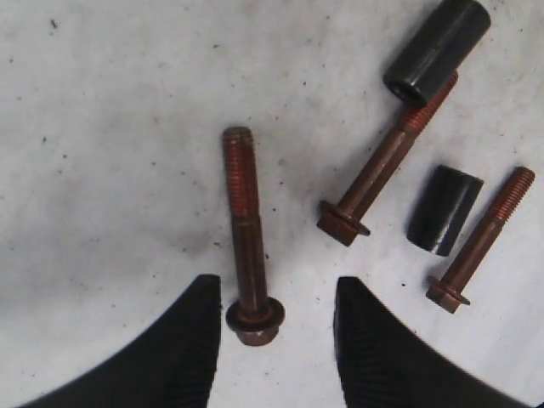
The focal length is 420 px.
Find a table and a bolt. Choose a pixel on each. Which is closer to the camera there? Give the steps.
Table: pixel (102, 127), depth ~ 10.9 cm
Bolt: pixel (246, 229), depth ~ 13.0 cm
Depths: 10.9 < 13.0
Closer to the camera: table
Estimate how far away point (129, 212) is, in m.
0.120
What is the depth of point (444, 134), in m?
0.165
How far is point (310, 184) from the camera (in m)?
0.145
